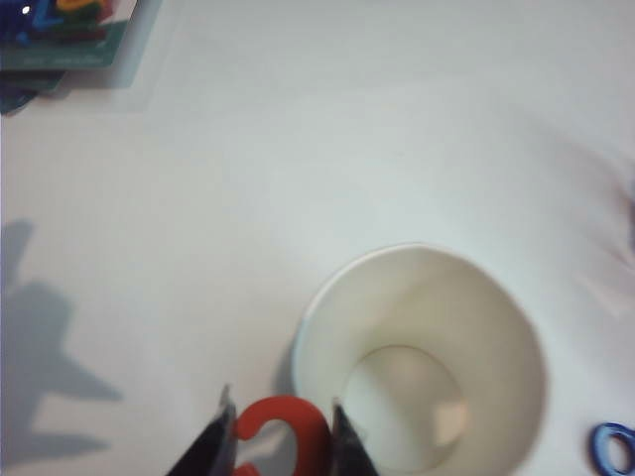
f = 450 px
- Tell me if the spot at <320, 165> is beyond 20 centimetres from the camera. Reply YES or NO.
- YES
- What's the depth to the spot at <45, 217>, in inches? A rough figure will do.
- ~11 inches
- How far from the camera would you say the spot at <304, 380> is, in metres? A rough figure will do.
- ~0.14 metres
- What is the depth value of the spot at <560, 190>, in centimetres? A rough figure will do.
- ~25 centimetres
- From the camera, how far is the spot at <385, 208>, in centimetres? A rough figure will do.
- ~26 centimetres
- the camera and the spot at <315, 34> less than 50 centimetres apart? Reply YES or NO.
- YES
